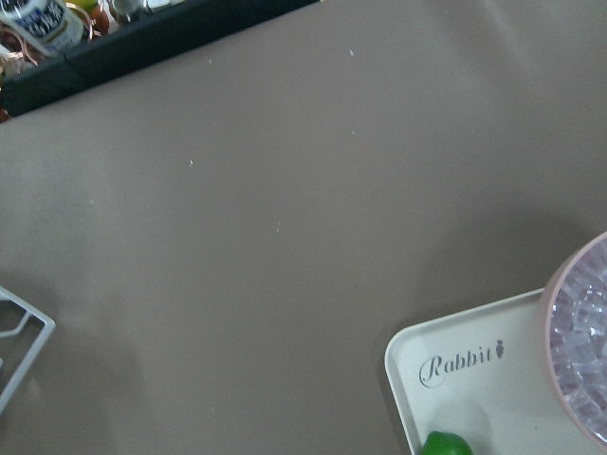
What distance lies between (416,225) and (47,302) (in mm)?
404

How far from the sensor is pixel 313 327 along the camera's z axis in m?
0.448

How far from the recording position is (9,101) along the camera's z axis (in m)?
0.501

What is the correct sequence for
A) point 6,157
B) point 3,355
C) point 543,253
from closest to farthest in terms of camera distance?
point 543,253
point 3,355
point 6,157

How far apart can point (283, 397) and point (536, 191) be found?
1.084ft

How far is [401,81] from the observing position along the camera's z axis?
48.2 cm

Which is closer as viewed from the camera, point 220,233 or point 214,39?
point 220,233

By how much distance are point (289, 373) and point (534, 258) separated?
0.270 meters

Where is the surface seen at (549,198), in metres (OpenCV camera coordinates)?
(0.250, -0.032, 0.448)

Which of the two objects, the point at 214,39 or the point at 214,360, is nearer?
the point at 214,360

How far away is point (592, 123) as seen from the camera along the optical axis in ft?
1.495

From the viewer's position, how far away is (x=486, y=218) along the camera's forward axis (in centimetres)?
45.0

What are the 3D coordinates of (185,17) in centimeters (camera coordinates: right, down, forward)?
(-12.9, -23.2, 48.0)

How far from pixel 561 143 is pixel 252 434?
16.98 inches

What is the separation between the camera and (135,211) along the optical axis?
1.595 ft

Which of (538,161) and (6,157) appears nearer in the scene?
(538,161)

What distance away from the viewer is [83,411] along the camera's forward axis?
17.93 inches

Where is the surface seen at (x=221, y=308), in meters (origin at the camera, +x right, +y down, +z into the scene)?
(-0.086, 0.082, 0.460)

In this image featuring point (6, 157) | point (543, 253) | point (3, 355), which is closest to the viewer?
point (543, 253)

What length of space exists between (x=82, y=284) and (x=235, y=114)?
25.0cm

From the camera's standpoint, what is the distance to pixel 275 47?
50.3 cm

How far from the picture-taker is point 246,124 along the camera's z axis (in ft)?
1.609

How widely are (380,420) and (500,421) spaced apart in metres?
0.112
